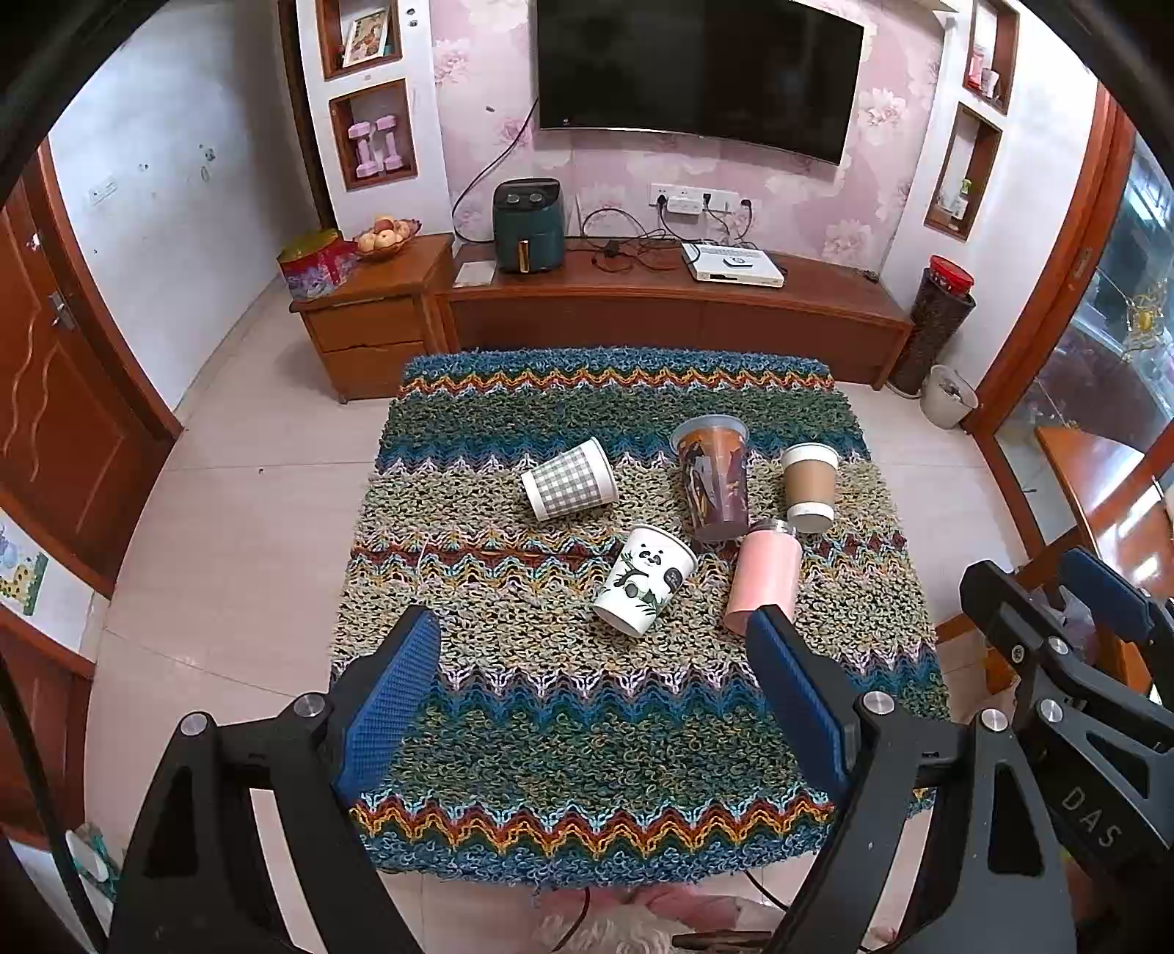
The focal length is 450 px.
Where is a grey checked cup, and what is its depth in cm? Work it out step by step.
Position in the image: (568, 481)
Edges: (529, 500), (610, 467)
Size in pixels = √((610 − 529)² + (500 − 467)²) = 87 px
Physical size ≈ 8.5 cm
Depth = focal length × physical size ÷ size in pixels = 450 × 8.5 ÷ 87 = 44.0 cm
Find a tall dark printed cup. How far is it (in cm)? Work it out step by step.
Position in the image: (715, 476)
Edges: (703, 415), (735, 539)
Size in pixels = √((735 − 703)² + (539 − 415)²) = 128 px
Physical size ≈ 13.2 cm
Depth = focal length × physical size ÷ size in pixels = 450 × 13.2 ÷ 128 = 46.4 cm
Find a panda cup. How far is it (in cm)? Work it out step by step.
Position in the image: (645, 577)
Edges: (619, 630), (671, 534)
Size in pixels = √((671 − 619)² + (630 − 534)²) = 109 px
Physical size ≈ 9.5 cm
Depth = focal length × physical size ÷ size in pixels = 450 × 9.5 ÷ 109 = 39.2 cm
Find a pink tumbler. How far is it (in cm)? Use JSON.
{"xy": [762, 580], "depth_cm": 37.8}
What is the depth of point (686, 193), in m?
1.369
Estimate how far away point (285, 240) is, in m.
2.056
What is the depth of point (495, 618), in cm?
41.9
